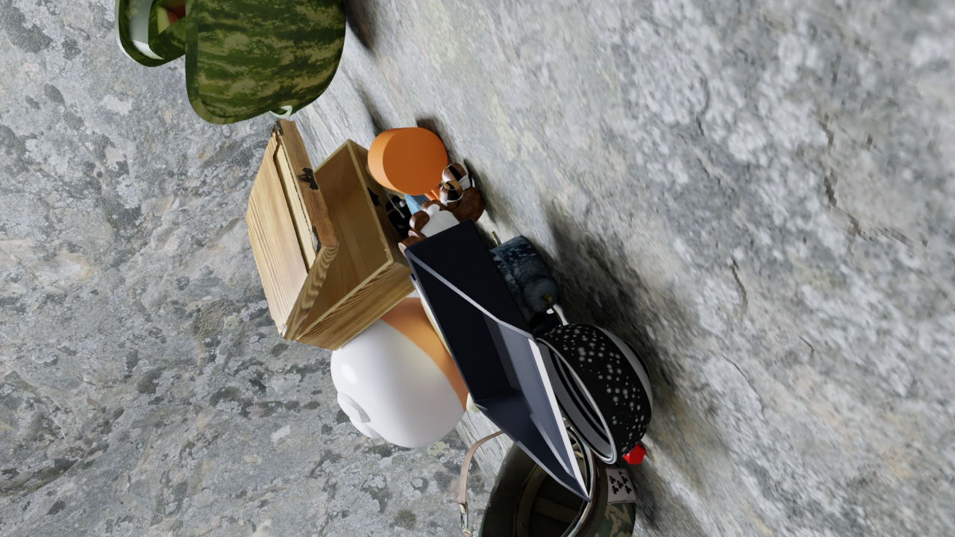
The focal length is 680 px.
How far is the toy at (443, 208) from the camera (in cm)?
74.8
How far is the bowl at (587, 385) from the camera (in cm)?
58.0
